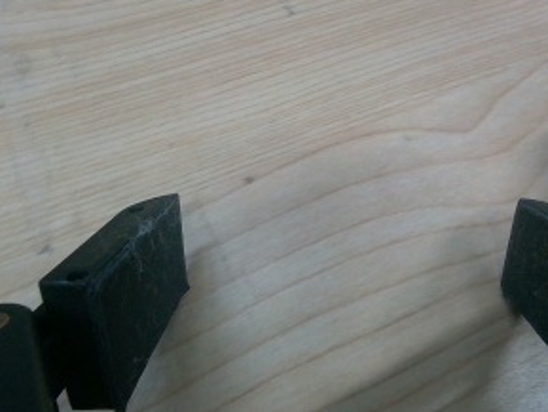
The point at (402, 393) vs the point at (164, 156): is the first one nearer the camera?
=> yes
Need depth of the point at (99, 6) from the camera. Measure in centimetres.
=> about 15.9 cm
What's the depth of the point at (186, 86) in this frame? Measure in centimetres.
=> about 13.7 cm
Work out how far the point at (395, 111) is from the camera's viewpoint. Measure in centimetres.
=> about 12.7 cm
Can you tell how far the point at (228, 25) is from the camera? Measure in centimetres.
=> about 14.9 cm
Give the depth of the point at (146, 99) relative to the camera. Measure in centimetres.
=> about 13.6 cm
